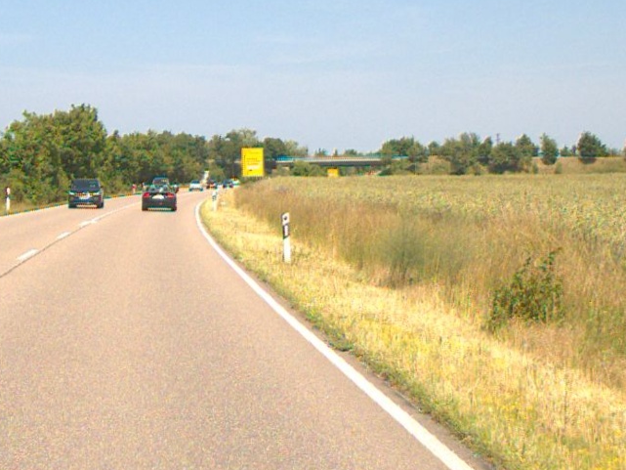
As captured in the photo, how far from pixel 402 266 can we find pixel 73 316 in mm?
8630

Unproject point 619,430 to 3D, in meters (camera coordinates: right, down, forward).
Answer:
(1.96, 1.20, 10.47)

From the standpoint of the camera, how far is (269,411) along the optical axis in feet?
35.5

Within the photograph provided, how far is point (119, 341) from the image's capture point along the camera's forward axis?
15.3 m

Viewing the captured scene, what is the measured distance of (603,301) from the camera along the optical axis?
18.5 meters

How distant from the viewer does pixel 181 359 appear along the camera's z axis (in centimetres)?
1395

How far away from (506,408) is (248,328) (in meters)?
6.42

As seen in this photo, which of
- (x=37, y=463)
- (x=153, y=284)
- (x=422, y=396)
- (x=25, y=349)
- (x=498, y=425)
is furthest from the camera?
(x=153, y=284)

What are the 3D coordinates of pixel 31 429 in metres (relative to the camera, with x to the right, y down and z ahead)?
(-1.77, 1.17, 9.86)

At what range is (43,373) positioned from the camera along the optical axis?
12.6 m

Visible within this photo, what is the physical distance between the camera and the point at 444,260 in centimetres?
2590

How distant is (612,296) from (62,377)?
8927 millimetres

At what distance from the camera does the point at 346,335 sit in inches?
618

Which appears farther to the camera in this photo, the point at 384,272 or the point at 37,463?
the point at 384,272

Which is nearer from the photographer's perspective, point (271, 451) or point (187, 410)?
point (271, 451)

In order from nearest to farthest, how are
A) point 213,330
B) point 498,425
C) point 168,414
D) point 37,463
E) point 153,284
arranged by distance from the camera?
point 37,463
point 498,425
point 168,414
point 213,330
point 153,284

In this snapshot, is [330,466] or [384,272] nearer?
[330,466]

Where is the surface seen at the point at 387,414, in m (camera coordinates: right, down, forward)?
(0.49, 1.15, 10.77)

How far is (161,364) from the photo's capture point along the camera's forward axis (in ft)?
44.1

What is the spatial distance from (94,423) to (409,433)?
200 centimetres

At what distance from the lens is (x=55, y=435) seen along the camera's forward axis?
378 inches

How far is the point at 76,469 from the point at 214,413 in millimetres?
2198

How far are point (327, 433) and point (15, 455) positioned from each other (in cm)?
208
